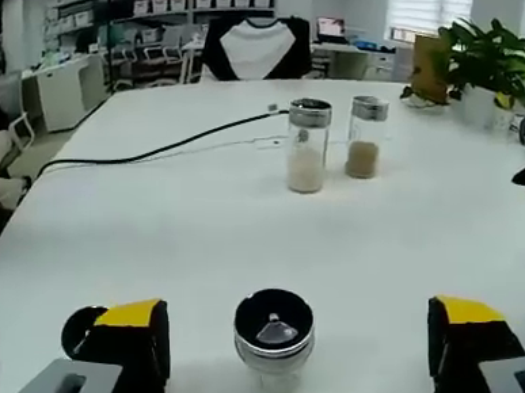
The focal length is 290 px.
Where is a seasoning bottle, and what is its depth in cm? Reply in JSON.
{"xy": [368, 118], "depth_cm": 40.0}
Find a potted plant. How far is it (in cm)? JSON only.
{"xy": [491, 61], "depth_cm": 68.3}
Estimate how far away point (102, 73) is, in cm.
297.2
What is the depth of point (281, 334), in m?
0.130
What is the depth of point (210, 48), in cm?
109.4
